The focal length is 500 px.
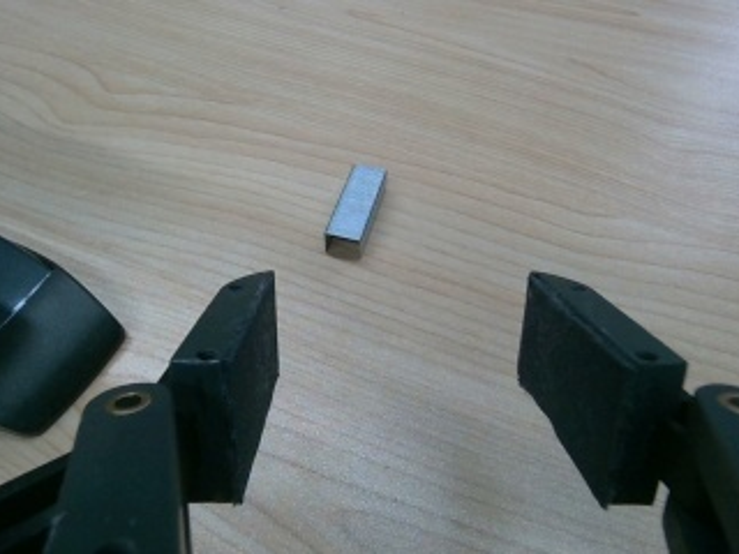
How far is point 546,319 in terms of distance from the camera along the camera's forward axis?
0.091 metres

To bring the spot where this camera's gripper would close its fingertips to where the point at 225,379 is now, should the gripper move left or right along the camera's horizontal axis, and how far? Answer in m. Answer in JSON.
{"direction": "left", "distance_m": 0.026}

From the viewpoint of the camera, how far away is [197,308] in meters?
0.156

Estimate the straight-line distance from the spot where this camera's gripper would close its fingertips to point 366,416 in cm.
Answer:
3.9

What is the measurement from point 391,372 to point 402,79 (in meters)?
0.143

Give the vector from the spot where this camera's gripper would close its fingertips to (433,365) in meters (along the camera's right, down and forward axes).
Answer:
(0.012, 0.017, 0.033)

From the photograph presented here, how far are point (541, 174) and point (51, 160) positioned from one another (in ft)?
0.631

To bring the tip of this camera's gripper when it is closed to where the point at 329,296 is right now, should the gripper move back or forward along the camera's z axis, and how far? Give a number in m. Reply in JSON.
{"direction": "forward", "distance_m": 0.047}

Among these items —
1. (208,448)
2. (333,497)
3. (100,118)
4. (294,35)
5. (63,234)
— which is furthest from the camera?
(294,35)

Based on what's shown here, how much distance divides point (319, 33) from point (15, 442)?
21.6 centimetres

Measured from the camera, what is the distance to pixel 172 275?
0.537 feet

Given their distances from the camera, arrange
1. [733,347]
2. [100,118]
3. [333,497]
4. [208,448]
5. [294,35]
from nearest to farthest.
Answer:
[208,448], [333,497], [733,347], [100,118], [294,35]

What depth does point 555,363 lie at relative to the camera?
0.291ft

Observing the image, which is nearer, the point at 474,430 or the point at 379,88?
the point at 474,430

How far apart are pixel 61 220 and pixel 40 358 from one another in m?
0.064

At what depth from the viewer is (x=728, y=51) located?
0.243 metres

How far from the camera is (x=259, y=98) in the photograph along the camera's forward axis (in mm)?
219

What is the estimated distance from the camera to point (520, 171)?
0.634 ft

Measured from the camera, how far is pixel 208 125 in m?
0.208

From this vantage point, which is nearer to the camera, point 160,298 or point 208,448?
point 208,448

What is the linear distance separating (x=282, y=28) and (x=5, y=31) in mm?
142

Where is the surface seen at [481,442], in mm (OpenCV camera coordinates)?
(30, 44, 133)

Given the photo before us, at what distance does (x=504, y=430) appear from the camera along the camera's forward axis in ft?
0.443

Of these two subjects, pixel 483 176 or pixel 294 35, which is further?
pixel 294 35

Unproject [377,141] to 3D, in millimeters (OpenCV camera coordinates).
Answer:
(3, -55, 203)

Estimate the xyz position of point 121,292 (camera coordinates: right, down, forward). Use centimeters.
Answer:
(-8.0, 0.5, 16.0)

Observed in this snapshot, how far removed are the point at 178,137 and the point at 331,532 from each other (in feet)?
0.529
